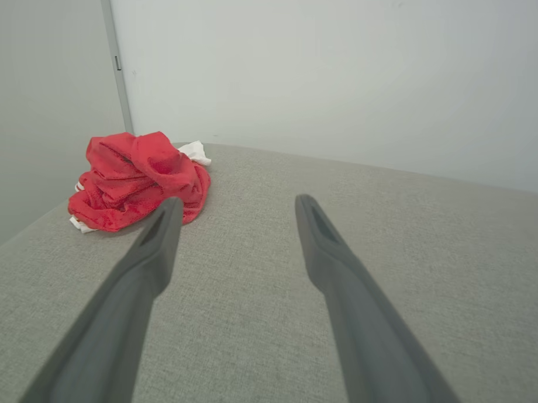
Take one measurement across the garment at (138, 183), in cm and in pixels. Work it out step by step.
Actual size ≈ 9.1 cm
Edge pixels: (137, 136), (140, 220)
Size in the image = √((140 - 137)² + (220 - 136)²) = 84 px
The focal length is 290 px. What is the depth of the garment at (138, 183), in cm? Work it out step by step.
Depth = focal length × actual size / size in the image = 290 × 9.1 / 84 = 31.4 cm
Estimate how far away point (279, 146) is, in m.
0.746
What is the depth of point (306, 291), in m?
0.246
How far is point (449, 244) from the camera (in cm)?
29.7
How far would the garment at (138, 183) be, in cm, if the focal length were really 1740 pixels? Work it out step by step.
Depth = focal length × actual size / size in the image = 1740 × 9.1 / 84 = 188.5 cm
